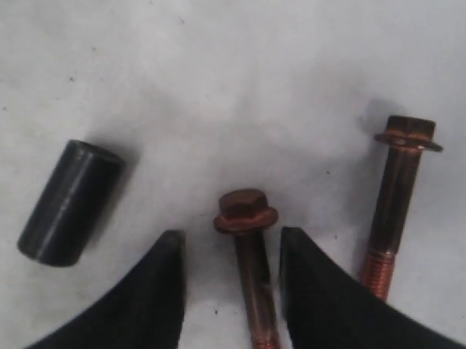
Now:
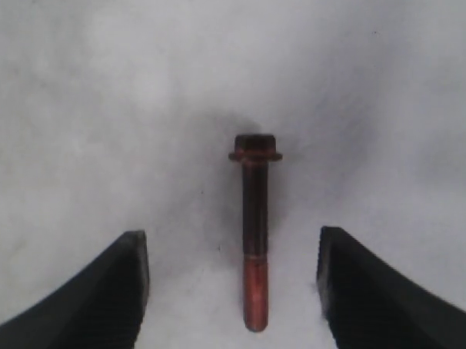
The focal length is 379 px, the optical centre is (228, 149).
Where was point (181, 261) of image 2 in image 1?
hidden
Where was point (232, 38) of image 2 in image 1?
[384, 5]
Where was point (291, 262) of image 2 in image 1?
[410, 286]
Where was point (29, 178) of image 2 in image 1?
[130, 141]
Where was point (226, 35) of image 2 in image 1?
[377, 1]
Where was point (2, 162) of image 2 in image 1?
[102, 116]
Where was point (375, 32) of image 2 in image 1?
out of view
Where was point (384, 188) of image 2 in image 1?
out of view
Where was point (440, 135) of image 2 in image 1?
out of view
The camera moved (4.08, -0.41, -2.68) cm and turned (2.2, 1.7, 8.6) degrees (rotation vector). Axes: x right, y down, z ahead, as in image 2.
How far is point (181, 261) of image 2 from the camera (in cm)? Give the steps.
In image 1: hidden, so can't triangulate
Estimated depth ≈ 15.4 cm
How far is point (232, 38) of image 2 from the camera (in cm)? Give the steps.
In image 1: (384, 5)
Lens distortion: small
Corrected for the turn = (384, 5) rotated by (-2.2, -1.7, -8.6) degrees = (347, 3)
Shift in x = 347 − 232 = 115 px
Pixels from centre = 347 − 228 = 119 px
Depth = (focal length × move right − pixels from centre × move ahead) ÷ shift = (379 × 4.08 − 119 × (-2.68)) ÷ 115 = (1546.32 − (-318.92)) ÷ 115 = 1865.24 ÷ 115 = 16.2 cm
